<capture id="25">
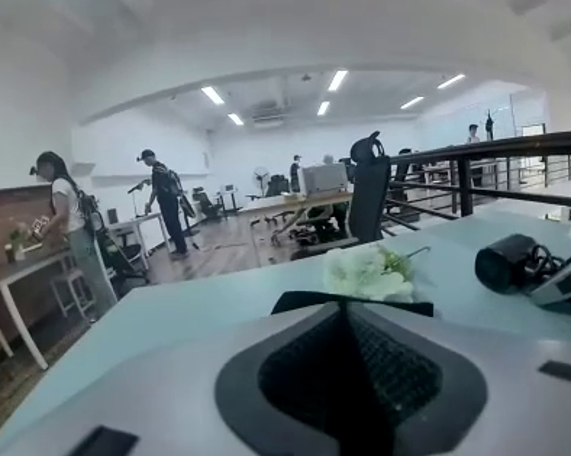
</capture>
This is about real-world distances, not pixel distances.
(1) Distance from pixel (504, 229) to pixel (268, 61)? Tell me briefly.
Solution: Roughly 2.4m in a straight line.
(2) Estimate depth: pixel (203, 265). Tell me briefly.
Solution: 3.0m from the camera.
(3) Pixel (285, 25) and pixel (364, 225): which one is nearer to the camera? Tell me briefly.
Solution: That's pixel (364, 225).
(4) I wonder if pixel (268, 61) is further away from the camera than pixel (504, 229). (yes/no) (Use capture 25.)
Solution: yes
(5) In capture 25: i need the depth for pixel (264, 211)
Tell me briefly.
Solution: Estimated at 1.8m.
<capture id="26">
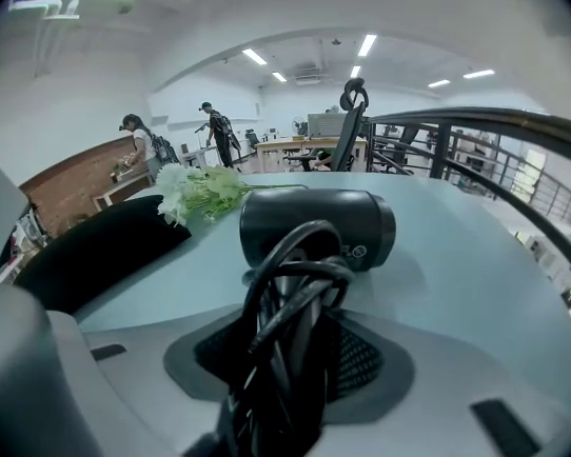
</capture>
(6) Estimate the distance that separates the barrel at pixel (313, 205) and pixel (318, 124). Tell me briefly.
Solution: ~1.8m
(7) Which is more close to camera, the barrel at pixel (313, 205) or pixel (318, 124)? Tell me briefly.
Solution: I'd say the barrel at pixel (313, 205).
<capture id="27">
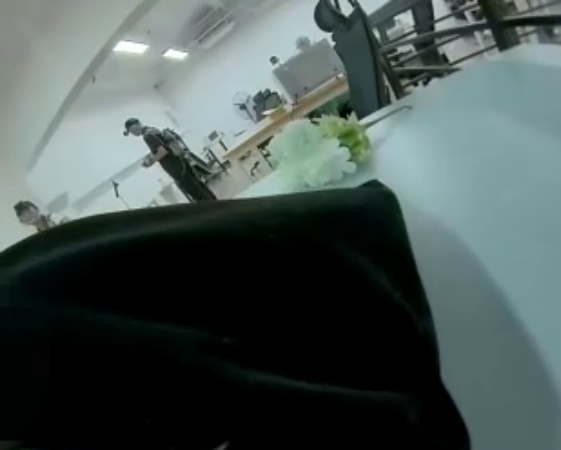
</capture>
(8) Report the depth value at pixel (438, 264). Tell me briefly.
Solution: Pixel (438, 264) sits about 0.2m away.
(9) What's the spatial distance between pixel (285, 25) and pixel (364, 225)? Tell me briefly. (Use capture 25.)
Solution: It comes to 2.3m.
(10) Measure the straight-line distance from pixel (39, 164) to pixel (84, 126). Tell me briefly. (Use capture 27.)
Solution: Somewhere around 1.3m.
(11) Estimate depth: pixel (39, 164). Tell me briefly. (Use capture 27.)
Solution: I'd estimate 2.7m.
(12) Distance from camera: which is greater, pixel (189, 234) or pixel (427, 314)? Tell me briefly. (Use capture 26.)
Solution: My answer is pixel (189, 234).
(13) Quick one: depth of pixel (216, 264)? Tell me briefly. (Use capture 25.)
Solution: Somewhere near 3.0m.
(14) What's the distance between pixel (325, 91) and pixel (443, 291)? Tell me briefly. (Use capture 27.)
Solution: Best guess: 1.8m.
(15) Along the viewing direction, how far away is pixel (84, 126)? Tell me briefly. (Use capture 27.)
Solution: Maybe 3.7m.
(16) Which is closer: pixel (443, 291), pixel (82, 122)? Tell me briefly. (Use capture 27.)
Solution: Pixel (443, 291) is closer.
